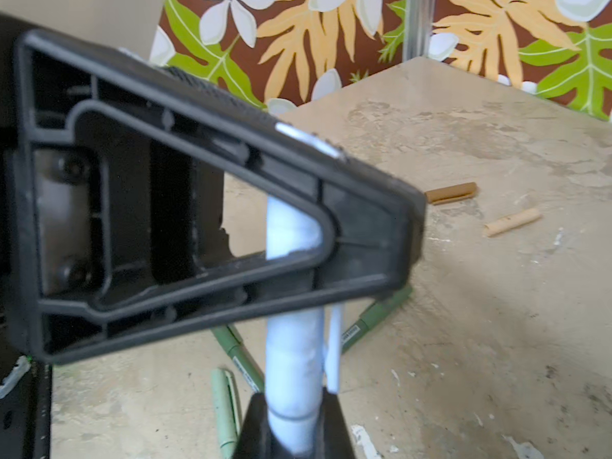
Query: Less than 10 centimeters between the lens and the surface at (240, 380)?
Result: Nope
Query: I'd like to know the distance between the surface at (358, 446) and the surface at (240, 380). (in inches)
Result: 4.1 inches
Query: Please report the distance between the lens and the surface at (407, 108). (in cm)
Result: 56.7 centimeters
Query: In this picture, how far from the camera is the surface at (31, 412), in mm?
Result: 294 millimeters
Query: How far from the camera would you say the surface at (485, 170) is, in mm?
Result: 442 millimeters
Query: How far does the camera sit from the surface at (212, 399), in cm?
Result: 29.0 centimeters
